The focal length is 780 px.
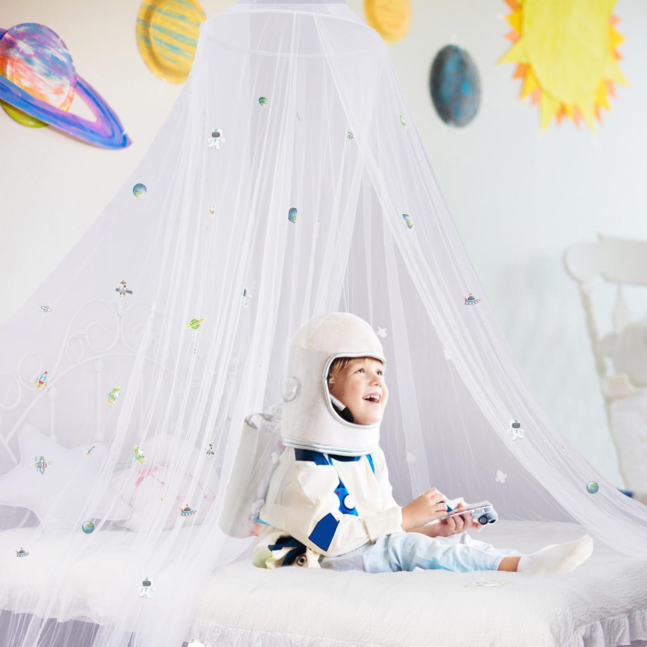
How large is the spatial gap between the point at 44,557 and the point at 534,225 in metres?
2.71

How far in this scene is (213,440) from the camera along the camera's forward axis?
2.21 metres

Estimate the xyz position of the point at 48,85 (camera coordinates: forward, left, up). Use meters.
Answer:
(3.07, 1.08, 0.93)

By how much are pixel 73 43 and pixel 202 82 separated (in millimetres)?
995

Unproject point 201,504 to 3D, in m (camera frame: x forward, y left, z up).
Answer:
(2.17, 0.34, -0.50)

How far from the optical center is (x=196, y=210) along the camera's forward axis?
238cm

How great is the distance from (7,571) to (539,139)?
3044 mm

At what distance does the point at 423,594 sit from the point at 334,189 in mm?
1259

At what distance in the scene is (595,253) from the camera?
375 centimetres

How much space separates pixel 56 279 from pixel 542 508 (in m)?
1.75

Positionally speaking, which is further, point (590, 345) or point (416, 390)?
point (590, 345)

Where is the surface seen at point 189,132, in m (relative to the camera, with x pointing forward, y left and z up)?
(2.46, 0.42, 0.60)

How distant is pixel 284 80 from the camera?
2459mm

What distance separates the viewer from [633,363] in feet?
11.9

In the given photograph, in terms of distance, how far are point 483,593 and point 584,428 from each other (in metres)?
2.22

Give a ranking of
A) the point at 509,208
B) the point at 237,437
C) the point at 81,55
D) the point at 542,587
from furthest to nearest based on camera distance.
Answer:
the point at 509,208 > the point at 81,55 > the point at 237,437 > the point at 542,587

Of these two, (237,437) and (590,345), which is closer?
(237,437)

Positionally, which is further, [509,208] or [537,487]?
[509,208]

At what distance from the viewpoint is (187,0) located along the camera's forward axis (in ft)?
11.3

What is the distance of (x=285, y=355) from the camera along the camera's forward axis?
237 centimetres

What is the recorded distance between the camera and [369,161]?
7.95ft

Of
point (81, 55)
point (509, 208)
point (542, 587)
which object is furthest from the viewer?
point (509, 208)

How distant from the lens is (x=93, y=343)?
276 cm
